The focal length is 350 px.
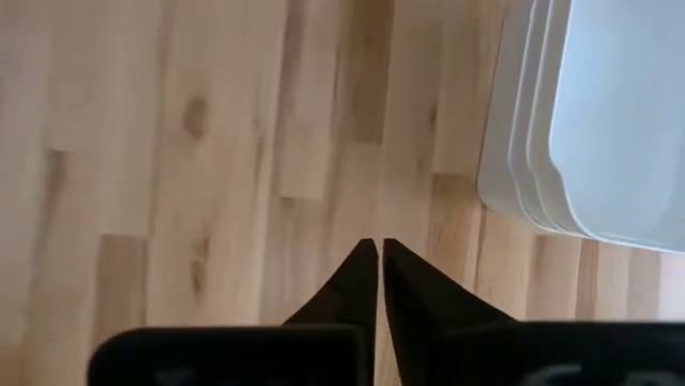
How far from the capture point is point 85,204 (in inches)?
10.78

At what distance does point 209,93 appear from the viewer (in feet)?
0.912

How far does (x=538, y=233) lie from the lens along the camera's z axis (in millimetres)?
289

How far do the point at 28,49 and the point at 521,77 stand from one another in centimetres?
37.2

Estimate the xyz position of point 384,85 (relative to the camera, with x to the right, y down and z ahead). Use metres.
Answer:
(0.029, -0.088, 0.283)

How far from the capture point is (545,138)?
0.188 metres

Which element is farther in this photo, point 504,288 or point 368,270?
point 504,288

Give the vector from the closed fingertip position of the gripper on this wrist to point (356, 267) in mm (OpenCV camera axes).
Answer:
(-9, -1, -27)

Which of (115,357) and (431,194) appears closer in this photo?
(115,357)

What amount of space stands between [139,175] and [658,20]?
44.8 centimetres

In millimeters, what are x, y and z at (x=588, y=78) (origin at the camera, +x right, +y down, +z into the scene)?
(200, -95, 287)

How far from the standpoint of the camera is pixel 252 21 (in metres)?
0.279

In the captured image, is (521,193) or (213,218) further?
(213,218)

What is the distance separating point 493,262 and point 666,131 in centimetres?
18.2

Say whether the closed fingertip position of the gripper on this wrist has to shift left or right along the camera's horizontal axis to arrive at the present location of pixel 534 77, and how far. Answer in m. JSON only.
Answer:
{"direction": "right", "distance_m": 0.101}

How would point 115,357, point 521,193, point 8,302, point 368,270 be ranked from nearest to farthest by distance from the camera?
1. point 115,357
2. point 368,270
3. point 521,193
4. point 8,302

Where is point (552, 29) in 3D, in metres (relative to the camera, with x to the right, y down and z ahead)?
(0.116, -0.093, 0.195)

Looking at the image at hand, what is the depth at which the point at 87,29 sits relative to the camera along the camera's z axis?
0.274 metres

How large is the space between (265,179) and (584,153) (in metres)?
0.267

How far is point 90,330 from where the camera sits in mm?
276

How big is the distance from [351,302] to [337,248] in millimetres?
220

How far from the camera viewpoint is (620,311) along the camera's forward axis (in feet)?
0.960

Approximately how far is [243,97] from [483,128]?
0.652ft

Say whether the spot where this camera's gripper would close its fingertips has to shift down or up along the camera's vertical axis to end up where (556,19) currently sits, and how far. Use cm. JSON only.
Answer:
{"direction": "up", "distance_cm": 11.6}

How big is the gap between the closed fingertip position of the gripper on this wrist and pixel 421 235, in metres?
0.183

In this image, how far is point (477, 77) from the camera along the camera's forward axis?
0.286m

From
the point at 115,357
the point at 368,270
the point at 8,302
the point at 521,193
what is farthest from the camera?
the point at 8,302
